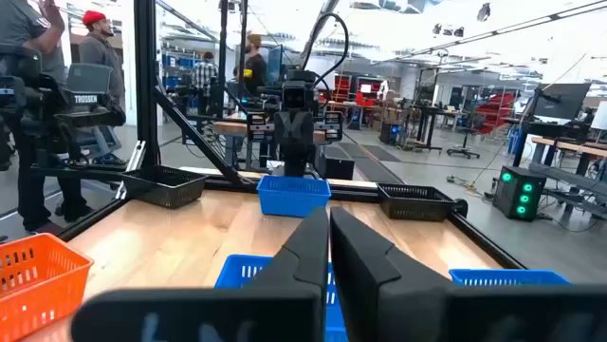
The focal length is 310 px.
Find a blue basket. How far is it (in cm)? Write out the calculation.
Location: (291, 195)
Endpoints: (259, 194), (327, 199)
Size in pixels = sqrt((327 - 259)^2 + (199 - 194)^2) = 68 px
Physical size: about 14.2 cm
Distance = focal length * physical size / size in pixels = 310 * 14.2 / 68 = 64.7 cm
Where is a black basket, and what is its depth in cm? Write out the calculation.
Location: (153, 183)
Endpoints: (123, 177), (200, 194)
Size in pixels = sqrt((200 - 123)^2 + (194 - 177)^2) = 79 px
Physical size: about 16.1 cm
Distance = focal length * physical size / size in pixels = 310 * 16.1 / 79 = 63.2 cm
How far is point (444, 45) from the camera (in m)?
5.213
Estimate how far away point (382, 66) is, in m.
5.698
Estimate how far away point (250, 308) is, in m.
0.033
